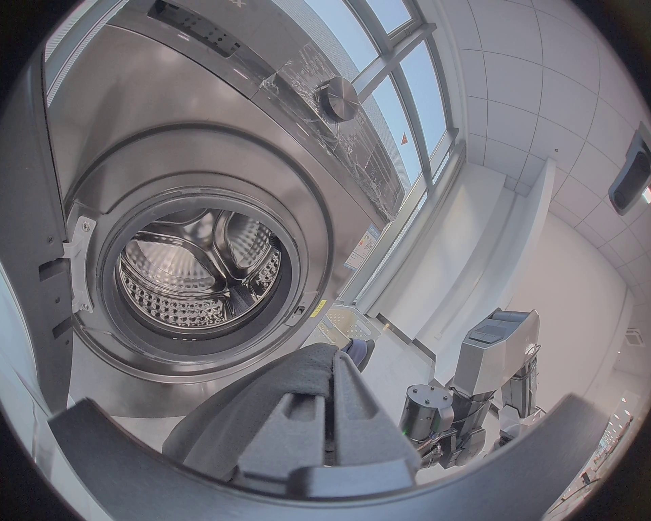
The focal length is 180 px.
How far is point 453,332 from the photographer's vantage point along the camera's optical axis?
2.022m

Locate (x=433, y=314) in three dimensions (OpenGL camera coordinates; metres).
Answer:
(1.522, -0.765, -2.188)

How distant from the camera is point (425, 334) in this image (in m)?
2.210

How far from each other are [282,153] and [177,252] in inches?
17.39

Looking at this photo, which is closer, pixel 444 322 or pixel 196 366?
pixel 196 366

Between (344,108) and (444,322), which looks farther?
(444,322)

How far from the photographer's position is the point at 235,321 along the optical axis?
375mm

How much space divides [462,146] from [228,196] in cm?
301.4

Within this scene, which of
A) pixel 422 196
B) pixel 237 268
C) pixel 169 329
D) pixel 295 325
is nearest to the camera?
pixel 169 329

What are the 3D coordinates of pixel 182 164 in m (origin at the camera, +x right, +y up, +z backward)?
(-0.150, 0.100, -0.139)

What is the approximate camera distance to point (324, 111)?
181 mm

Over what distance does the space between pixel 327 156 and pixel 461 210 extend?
2669mm

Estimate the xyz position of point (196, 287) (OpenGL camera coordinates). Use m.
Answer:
(-0.420, -0.089, -0.491)

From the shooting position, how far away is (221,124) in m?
0.136

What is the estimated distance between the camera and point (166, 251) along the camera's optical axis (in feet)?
1.271

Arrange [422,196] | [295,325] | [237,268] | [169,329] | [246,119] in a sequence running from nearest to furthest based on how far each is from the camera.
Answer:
[246,119]
[169,329]
[295,325]
[237,268]
[422,196]

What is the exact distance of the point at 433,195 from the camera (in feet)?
6.532

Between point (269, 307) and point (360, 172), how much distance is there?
12.90 inches

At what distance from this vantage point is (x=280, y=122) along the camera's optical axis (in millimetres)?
168

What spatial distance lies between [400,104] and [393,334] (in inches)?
102.24

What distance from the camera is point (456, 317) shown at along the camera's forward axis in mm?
2041

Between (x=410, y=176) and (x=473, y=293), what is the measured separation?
179.0 cm
